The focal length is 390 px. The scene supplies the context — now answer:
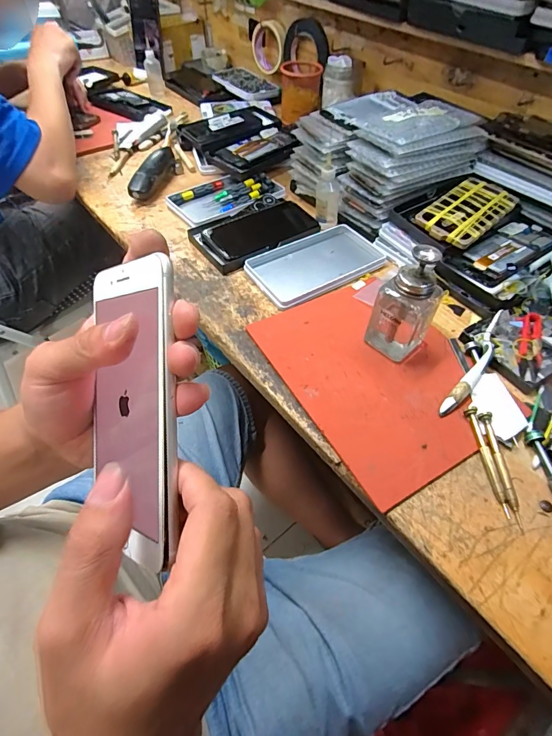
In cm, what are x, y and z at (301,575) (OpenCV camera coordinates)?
(2.9, 23.3, 43.2)

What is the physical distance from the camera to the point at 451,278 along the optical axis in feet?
1.636

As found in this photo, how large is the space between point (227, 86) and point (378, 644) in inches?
42.70

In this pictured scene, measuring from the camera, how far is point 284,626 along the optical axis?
0.378m

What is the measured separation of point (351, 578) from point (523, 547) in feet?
0.552

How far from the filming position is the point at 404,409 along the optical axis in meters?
0.396

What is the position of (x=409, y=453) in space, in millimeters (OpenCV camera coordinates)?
(127, 81, 366)

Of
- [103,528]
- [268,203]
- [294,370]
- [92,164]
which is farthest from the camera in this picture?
[92,164]

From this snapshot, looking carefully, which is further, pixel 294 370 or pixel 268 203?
pixel 268 203

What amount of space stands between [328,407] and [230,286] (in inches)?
8.85

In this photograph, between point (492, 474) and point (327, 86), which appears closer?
point (492, 474)

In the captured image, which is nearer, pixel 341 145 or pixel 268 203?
pixel 341 145

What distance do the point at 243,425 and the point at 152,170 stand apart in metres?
0.452

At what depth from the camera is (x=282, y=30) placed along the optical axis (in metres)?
0.825

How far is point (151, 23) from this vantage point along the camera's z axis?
903 millimetres

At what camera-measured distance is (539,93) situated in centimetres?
54.6

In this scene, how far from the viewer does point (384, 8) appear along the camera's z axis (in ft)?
1.960

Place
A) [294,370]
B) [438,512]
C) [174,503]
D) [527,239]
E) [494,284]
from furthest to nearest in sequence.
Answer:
1. [527,239]
2. [494,284]
3. [294,370]
4. [438,512]
5. [174,503]

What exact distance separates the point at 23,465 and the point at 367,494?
270 millimetres

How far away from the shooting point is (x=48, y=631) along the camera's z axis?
0.148 meters

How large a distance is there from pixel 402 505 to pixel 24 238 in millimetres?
808

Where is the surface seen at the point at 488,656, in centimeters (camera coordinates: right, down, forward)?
(36.2, 49.2, 65.6)

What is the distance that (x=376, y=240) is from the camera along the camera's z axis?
22.07 inches
